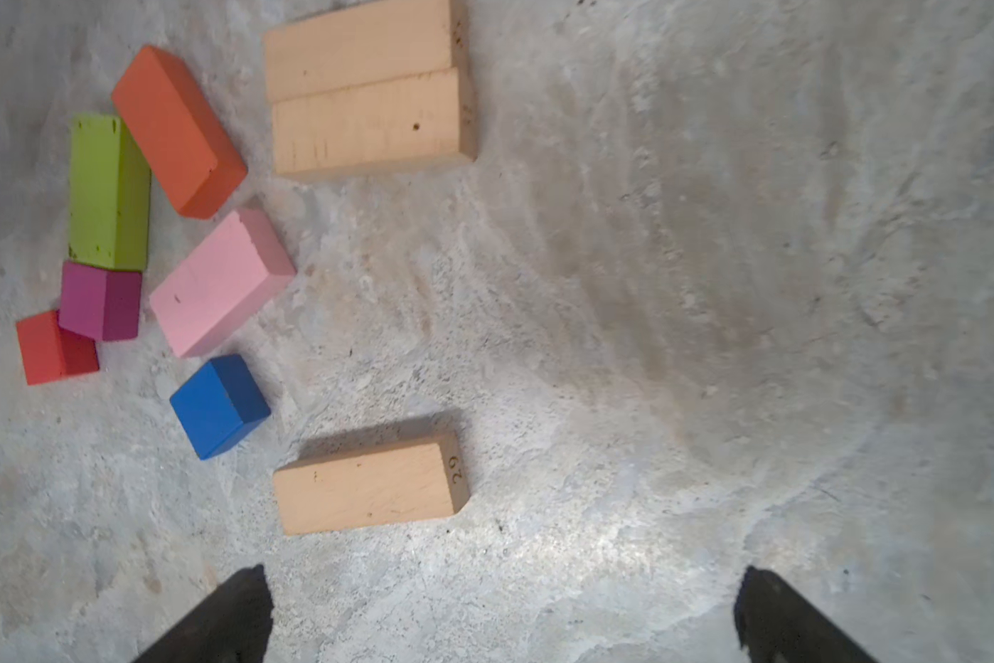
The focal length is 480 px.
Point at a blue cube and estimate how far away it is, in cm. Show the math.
Position in the image: (219, 400)
Edges: (182, 425), (256, 384)
Size in pixels = sqrt((256 - 182)**2 + (425 - 384)**2) = 85 px
Physical size ~ 3.4 cm
Depth = focal length * physical size / size in pixels = 480 * 3.4 / 85 = 19.2 cm
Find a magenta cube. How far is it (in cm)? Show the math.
Position in the image: (100, 296)
Edges: (97, 339), (103, 269)
Size in pixels = sqrt((103 - 97)**2 + (339 - 269)**2) = 70 px
Physical size ~ 3.0 cm
Depth = focal length * physical size / size in pixels = 480 * 3.0 / 70 = 20.6 cm
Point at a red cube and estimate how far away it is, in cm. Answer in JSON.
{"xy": [57, 352], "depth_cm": 22.2}
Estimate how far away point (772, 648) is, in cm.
7.9
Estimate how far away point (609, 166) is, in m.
0.153
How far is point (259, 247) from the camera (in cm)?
18.4
